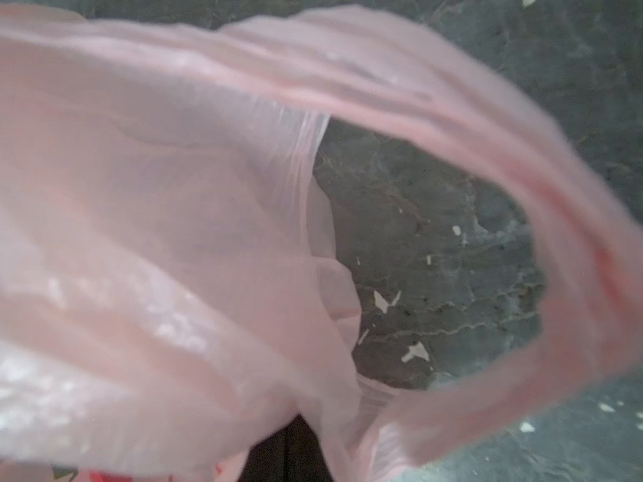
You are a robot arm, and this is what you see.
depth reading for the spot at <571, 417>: 11.6cm
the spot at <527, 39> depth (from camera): 11.9cm
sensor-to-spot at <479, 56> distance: 12.2cm
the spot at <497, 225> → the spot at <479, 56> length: 6.6cm
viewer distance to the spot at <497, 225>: 12.0cm
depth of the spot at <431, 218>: 12.4cm
